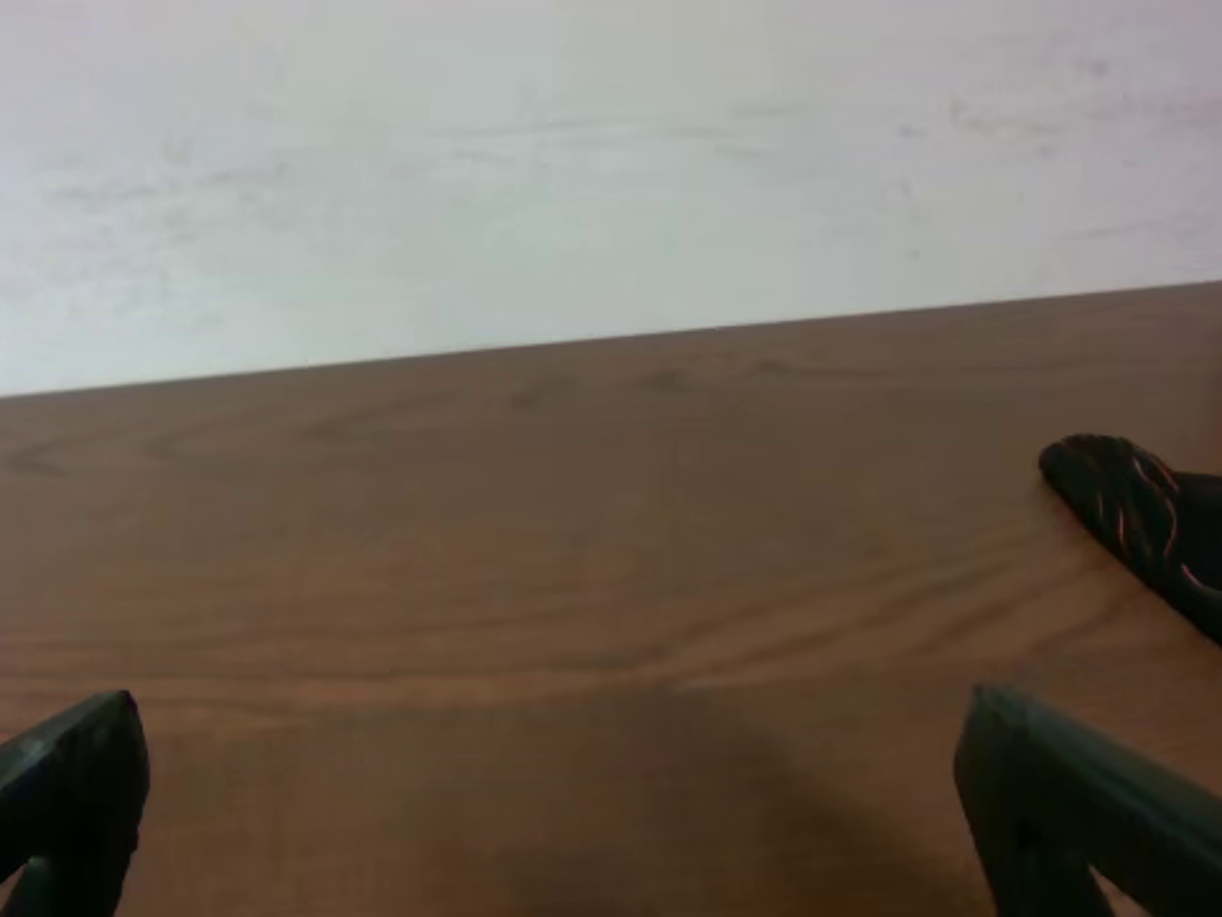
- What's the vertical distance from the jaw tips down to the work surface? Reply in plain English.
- I'd estimate 16.9 cm.
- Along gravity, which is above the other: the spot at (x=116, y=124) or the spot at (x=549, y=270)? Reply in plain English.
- The spot at (x=116, y=124) is higher.
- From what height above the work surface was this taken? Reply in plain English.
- It's 24.7 cm up.
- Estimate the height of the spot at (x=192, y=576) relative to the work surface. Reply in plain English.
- It's 0.0 cm up.
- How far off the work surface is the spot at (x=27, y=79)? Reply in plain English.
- Its height is 21.3 cm.
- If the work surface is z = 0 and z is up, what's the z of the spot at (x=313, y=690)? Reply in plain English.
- Its height is 0.0 cm.
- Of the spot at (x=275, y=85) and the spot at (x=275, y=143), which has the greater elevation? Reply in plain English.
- The spot at (x=275, y=85) is higher.
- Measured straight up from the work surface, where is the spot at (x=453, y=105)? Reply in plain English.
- It's 17.4 cm up.
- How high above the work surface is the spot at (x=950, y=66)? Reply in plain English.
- It's 16.9 cm up.
